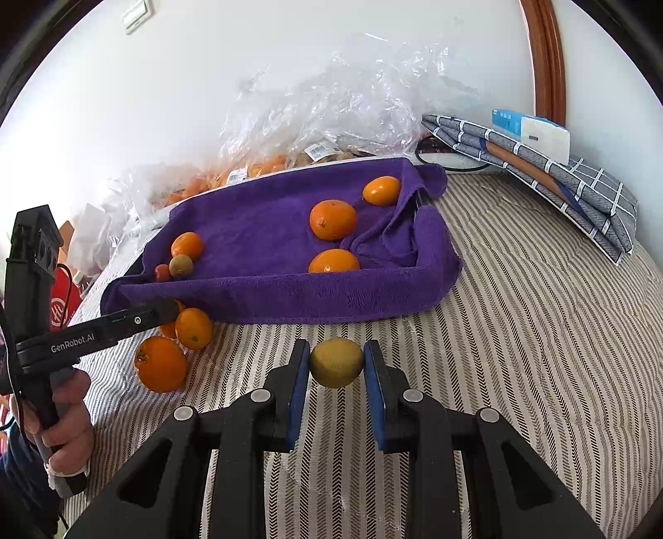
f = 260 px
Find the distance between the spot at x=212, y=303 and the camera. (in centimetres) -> around 17.7 centimeters
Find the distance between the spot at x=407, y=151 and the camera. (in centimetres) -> around 28.3 centimeters
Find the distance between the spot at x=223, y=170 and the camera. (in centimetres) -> around 43.2 centimeters
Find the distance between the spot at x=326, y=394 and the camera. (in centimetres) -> around 13.3 centimeters
